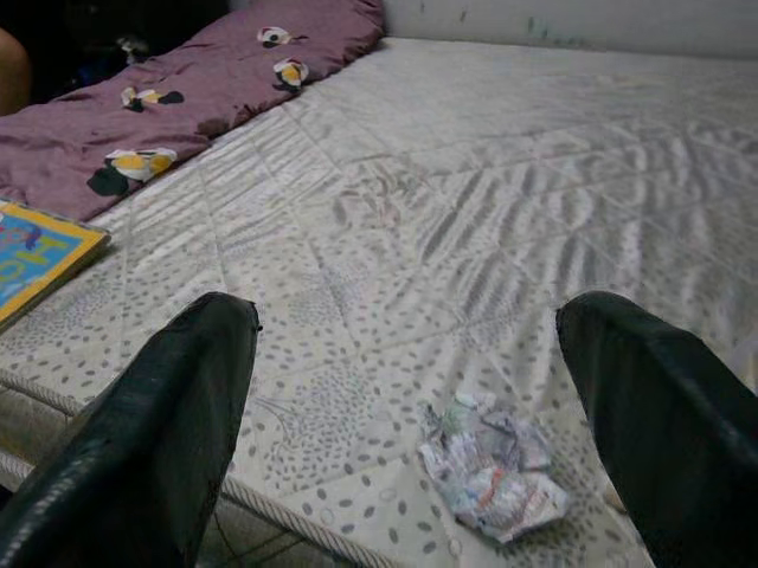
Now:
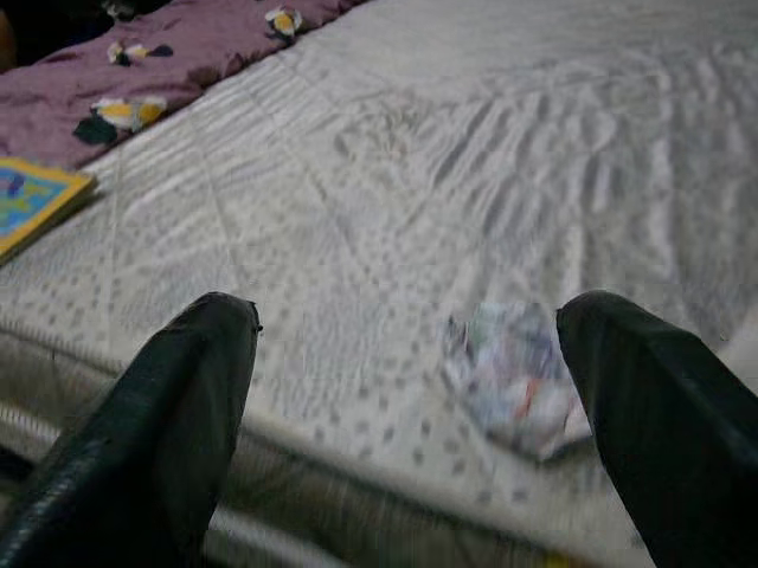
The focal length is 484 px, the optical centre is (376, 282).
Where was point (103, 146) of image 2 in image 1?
[115, 197]
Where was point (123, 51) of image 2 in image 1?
[137, 96]
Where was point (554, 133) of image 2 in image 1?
[537, 209]
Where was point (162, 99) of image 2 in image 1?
[173, 151]
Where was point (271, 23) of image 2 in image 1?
[279, 74]
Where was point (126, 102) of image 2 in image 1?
[138, 154]
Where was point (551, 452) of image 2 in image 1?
[510, 538]
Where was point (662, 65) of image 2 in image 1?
[640, 142]
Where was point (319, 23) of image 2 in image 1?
[324, 74]
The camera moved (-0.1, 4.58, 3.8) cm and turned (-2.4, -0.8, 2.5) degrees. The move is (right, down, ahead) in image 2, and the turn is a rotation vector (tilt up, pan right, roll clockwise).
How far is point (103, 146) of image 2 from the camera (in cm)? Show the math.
Match in image 1: (115, 197)
Lens distortion: small
With the camera's turn undone = (115, 197) rotated by (2.4, 0.8, -2.5) degrees = (118, 188)
Shift in y = 188 - 146 = 42 px
Pixels from centre = 188 - 282 = -94 px
Depth = (focal length × move down - pixels from centre × move ahead) / shift = (484 × 4.58 - (-94) × 3.8) / 42 = (2216.72 - (-357.2)) / 42 = 2573.92 / 42 = 61.3 cm
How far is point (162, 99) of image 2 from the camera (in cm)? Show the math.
Match in image 1: (173, 151)
Lens distortion: small
With the camera's turn undone = (173, 151) rotated by (2.4, 0.8, -2.5) degrees = (173, 139)
Shift in y = 139 - 99 = 40 px
Pixels from centre = 139 - 282 = -143 px
Depth = (focal length × move down - pixels from centre × move ahead) / shift = (484 × 4.58 - (-143) × 3.8) / 40 = (2216.72 - (-543.4)) / 40 = 2760.12 / 40 = 69.0 cm
